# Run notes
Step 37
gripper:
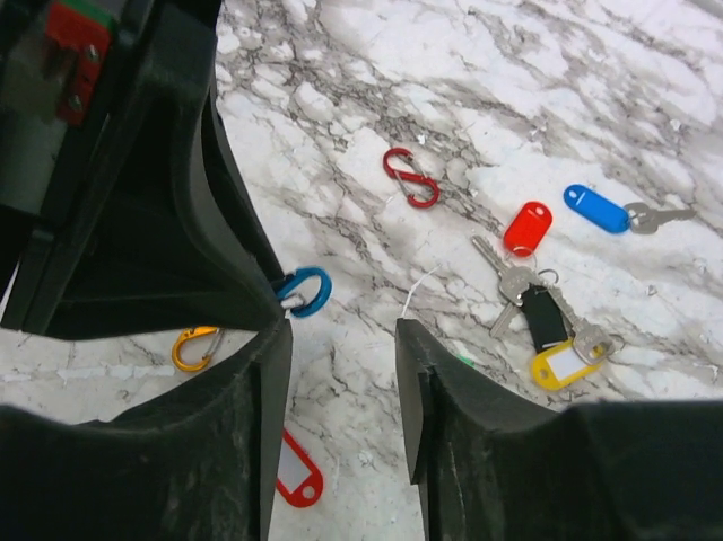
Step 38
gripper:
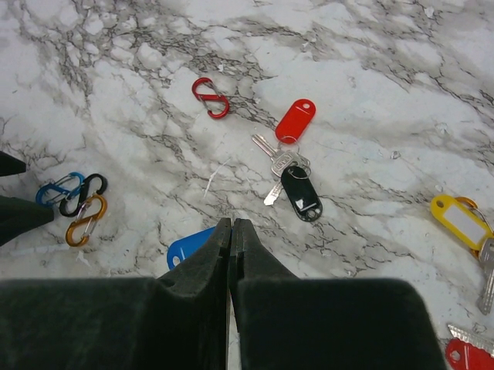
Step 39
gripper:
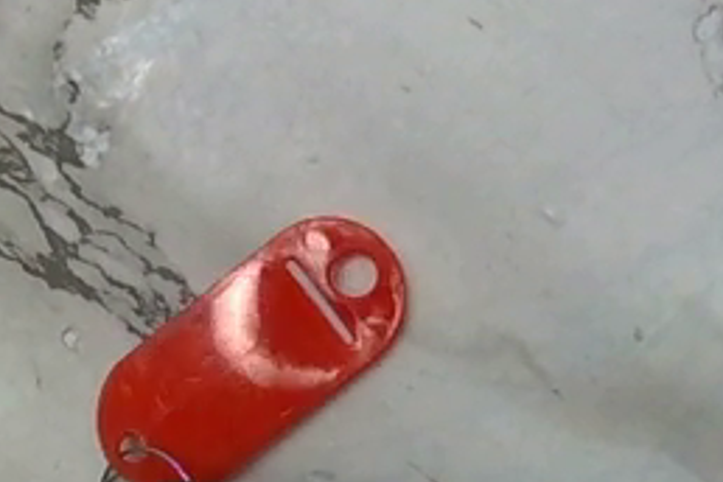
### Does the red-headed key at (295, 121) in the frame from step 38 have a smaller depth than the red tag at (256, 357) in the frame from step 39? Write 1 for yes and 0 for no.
0

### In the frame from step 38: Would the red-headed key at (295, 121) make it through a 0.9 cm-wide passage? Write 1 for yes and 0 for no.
0

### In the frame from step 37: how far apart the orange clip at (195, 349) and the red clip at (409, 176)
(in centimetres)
Roughly 17.4 cm

